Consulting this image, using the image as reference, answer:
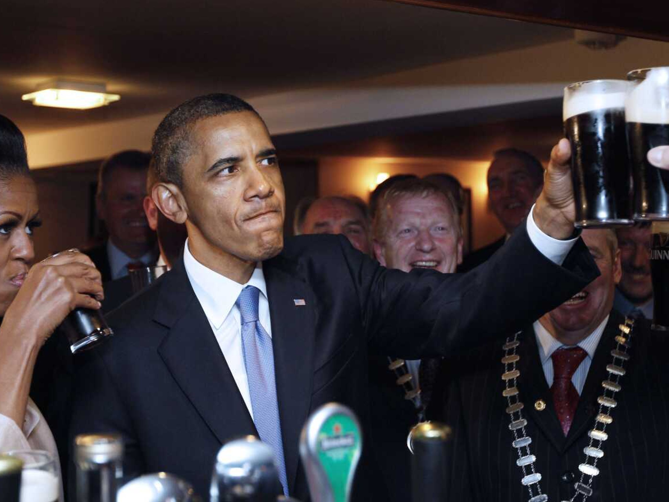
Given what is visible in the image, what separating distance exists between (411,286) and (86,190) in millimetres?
12615

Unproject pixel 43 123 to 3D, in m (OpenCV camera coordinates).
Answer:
(-2.97, -1.30, 9.39)

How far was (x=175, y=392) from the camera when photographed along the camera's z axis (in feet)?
6.71

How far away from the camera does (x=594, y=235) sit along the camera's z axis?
8.82 ft

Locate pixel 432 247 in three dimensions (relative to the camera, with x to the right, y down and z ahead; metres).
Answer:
(0.34, -0.01, 3.25)

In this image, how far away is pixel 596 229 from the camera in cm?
254

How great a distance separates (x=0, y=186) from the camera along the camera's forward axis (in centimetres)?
196

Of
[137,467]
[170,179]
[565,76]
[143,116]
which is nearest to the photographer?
[137,467]

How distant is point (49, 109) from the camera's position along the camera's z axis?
8.36m

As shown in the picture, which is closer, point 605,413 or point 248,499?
point 248,499

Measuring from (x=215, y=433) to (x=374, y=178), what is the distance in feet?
38.9

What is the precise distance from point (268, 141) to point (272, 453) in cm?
128

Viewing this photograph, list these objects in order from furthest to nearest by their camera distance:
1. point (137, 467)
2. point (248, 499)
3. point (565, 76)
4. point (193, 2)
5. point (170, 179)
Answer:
point (565, 76) → point (193, 2) → point (170, 179) → point (137, 467) → point (248, 499)

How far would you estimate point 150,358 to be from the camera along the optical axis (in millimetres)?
2077

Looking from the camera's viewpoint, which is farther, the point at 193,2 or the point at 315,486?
the point at 193,2

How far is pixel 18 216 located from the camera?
1.97 m

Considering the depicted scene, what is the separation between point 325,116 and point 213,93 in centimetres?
518

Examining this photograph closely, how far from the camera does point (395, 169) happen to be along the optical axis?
45.2 feet

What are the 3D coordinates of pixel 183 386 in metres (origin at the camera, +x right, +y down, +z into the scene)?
(-0.33, 0.30, 2.03)

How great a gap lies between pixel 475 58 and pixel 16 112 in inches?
174

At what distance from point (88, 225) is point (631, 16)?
1285 centimetres

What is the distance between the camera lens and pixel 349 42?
18.9 feet
